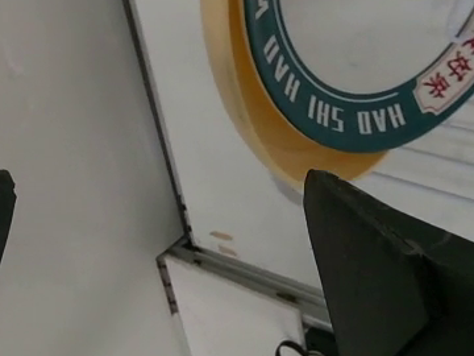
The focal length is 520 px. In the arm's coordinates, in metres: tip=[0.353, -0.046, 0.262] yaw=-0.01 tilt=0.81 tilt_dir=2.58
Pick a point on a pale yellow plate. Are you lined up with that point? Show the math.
Pale yellow plate: at (290, 153)
Spot straight below the gripper: (359, 51)
Offset right in the image: about 0.002 m
Offset up in the image: about -0.027 m
Image right, in the arm's axes = (cos(yaw), sin(yaw)) = (cos(-0.01), sin(-0.01)) = (1.000, -0.010)
Image up, in the arm's axes = (-sin(yaw), cos(yaw)) = (0.010, 1.000)
Move = offset right * image right + offset up * image up = 0.002 * (1.000, -0.010) + (-0.027) * (0.010, 1.000) = (0.002, -0.027) m
Goal = tip + move = (0.353, -0.046) + (0.002, -0.027) = (0.355, -0.073) m
Length of the move = sqrt(0.002^2 + (-0.027)^2) = 0.027 m
Lined up (within 0.02 m)? 0.027 >= 0.02, so no
